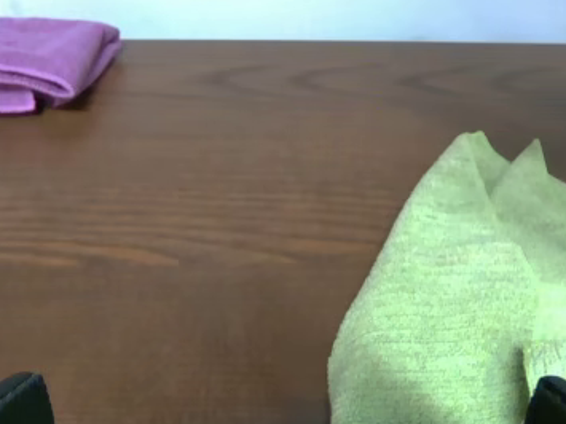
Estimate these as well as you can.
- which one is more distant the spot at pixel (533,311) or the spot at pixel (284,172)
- The spot at pixel (284,172).
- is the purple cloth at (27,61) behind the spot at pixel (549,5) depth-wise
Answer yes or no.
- No.
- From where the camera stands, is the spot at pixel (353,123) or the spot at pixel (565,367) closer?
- The spot at pixel (565,367).
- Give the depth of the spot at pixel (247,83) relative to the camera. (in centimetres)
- Around 51.3 cm.
